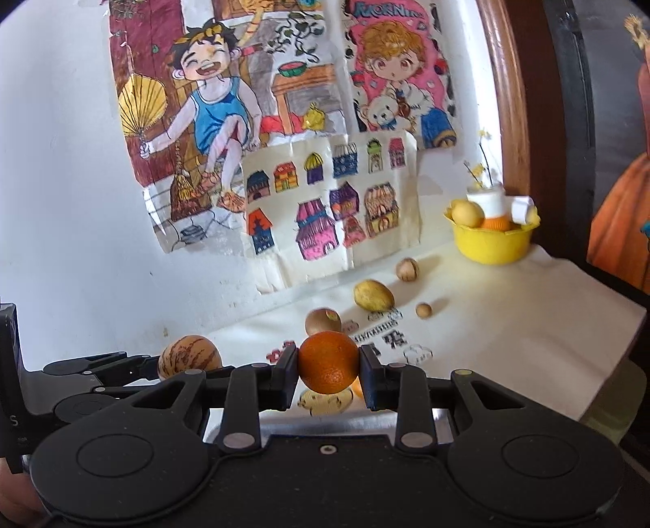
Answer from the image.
Prompt: How much distance separates the camera from the yellow bowl (inches)? Leave out the unit.
Response: 20.5

Prompt: Check whether the width of the yellow-green fruit is under 1.8 inches.
Response: no

Prompt: How much distance separates the camera from the brown kiwi (inches)? Leave out the unit.
Response: 18.1

Prompt: closest to cam between the tiny brown ball located at x=423, y=311 and the pale nut-like ball located at x=407, y=269?
Response: tiny brown ball

